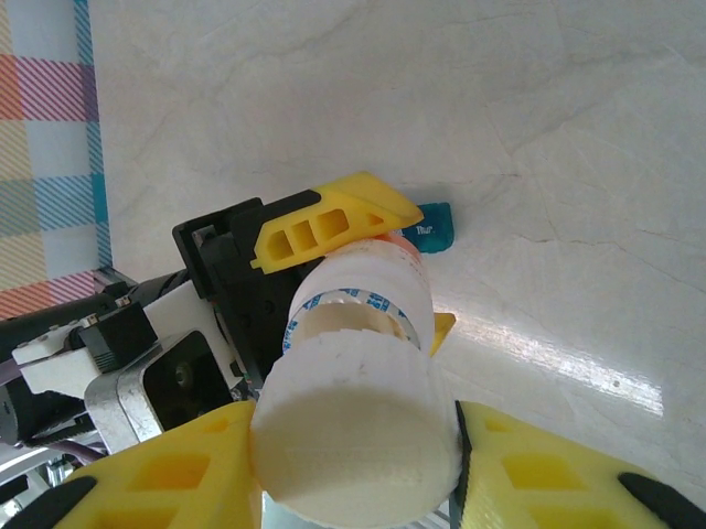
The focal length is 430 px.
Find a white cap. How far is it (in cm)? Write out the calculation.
Pixel: (356, 423)
Endpoints: (253, 435), (457, 422)
Size in pixels = sqrt((457 - 253)^2 + (435 - 422)^2) = 204 px
Physical size ≈ 3.7 cm
Distance = focal length * physical size / size in pixels = 430 * 3.7 / 204 = 7.8 cm
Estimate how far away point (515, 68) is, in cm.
31.0
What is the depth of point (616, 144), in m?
0.286
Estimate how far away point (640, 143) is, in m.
0.279
